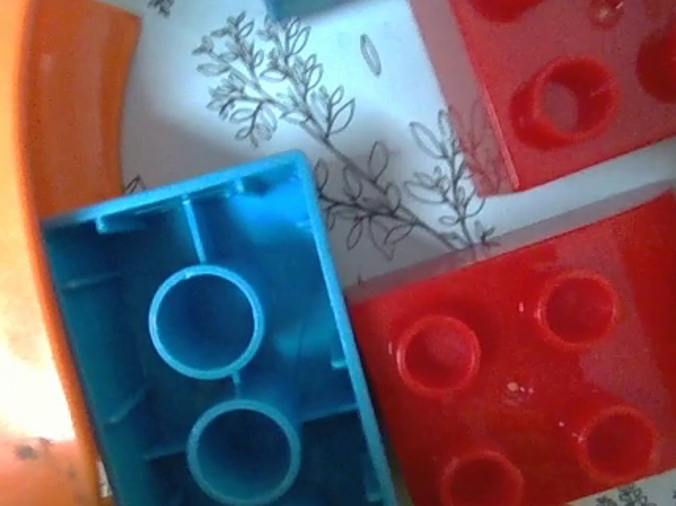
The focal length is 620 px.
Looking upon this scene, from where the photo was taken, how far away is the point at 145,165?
0.090 metres

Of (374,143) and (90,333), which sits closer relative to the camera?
(90,333)

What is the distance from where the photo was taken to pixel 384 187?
9.0 centimetres

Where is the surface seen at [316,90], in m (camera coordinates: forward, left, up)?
(0.089, 0.003, 0.023)

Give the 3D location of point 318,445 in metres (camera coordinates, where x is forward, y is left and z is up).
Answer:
(0.080, 0.003, -0.026)

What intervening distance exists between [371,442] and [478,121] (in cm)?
4.0

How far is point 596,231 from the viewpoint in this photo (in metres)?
0.072

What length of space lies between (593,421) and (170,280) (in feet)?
0.166

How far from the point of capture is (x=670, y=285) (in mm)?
73

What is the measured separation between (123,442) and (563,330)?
0.175 ft

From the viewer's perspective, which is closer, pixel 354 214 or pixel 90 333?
pixel 90 333

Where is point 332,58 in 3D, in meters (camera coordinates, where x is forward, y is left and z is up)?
(0.089, 0.001, 0.028)

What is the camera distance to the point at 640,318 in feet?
0.238

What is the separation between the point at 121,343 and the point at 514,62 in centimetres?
5.8

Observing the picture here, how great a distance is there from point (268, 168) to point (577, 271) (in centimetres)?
3.7

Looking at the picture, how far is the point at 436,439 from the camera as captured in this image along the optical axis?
0.073m

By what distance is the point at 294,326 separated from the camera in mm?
83

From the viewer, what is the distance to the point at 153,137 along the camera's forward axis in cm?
8.9

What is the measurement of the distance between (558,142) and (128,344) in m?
0.058

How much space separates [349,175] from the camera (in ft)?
0.296
